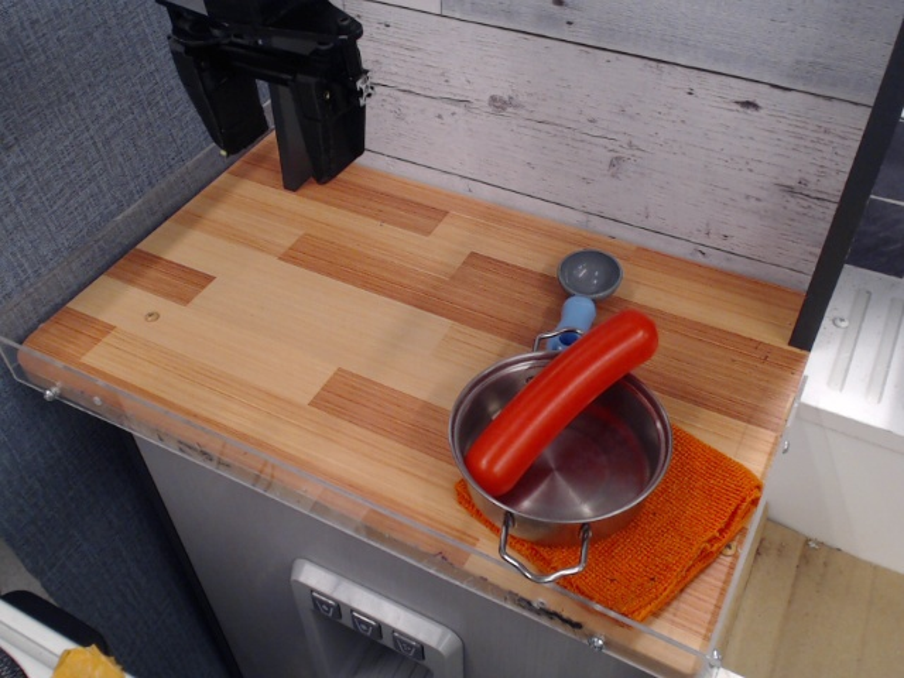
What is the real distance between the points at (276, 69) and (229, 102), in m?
0.043
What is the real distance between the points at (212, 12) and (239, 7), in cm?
1.6
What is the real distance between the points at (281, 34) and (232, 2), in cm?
2.2
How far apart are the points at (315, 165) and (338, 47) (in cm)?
5.3
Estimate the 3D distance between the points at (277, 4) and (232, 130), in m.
0.072
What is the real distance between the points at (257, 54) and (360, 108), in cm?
4.6
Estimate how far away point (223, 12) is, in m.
0.323
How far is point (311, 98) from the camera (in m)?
0.322
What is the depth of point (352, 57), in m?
0.316
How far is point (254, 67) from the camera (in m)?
0.344
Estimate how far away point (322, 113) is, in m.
0.326
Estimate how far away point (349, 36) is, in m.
0.306
